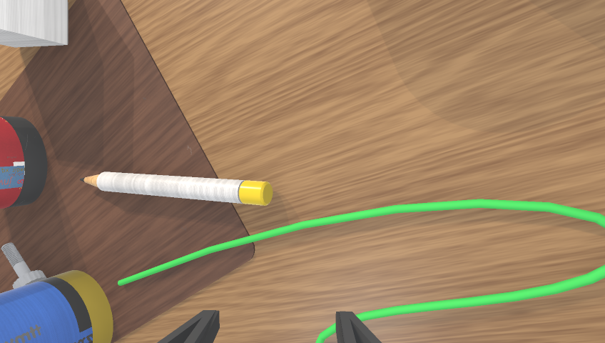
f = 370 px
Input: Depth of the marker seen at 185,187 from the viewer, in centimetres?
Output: 20
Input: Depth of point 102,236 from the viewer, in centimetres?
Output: 25
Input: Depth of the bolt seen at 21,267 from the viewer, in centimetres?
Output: 27
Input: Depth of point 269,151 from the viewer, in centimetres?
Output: 19
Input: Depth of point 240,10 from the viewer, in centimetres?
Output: 19
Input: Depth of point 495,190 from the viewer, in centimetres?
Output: 15
